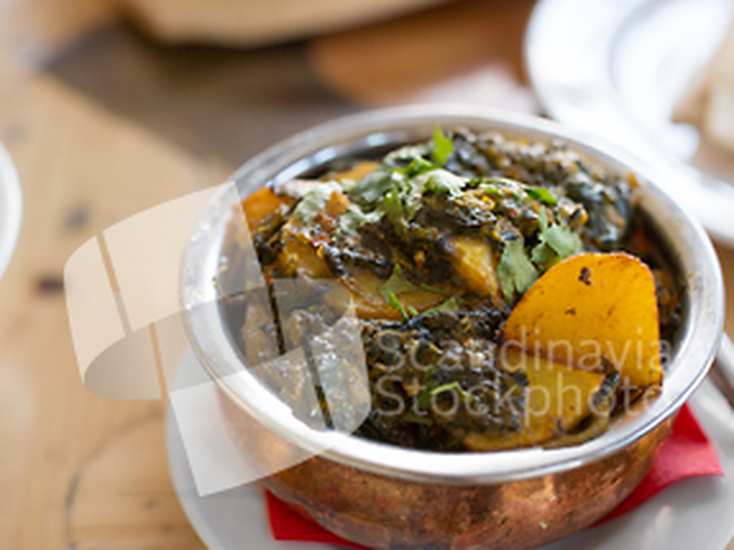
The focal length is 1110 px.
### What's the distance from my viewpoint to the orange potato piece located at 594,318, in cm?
28.5

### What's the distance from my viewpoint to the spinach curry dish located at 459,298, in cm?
29.6

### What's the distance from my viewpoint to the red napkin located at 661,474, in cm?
31.3

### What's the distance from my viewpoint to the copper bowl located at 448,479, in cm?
25.7

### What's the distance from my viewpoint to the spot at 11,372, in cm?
39.2

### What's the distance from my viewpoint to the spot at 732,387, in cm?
33.6

